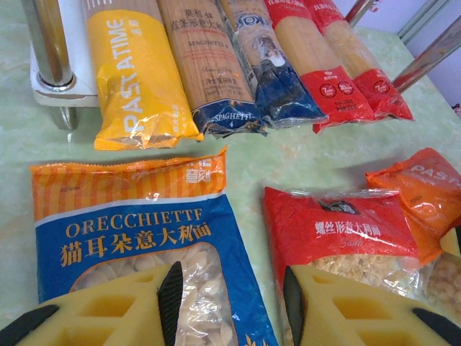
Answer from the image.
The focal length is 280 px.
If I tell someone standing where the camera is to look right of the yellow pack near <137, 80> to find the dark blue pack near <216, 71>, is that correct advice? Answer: yes
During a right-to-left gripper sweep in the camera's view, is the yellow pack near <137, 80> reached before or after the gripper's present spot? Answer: after
